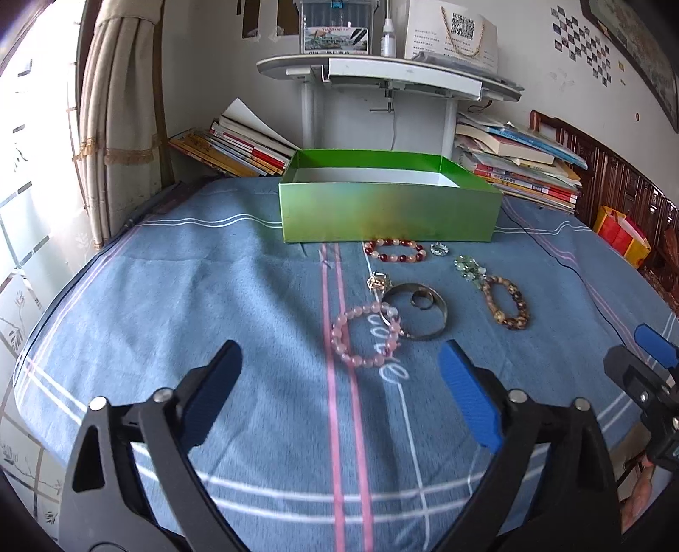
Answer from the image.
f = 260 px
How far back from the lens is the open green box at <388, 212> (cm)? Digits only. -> 28.3
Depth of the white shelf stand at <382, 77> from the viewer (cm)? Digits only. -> 30.0
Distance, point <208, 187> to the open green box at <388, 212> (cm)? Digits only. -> 39.0
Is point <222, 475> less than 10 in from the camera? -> yep
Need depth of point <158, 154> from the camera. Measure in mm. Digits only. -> 378
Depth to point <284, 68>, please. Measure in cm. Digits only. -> 31.1
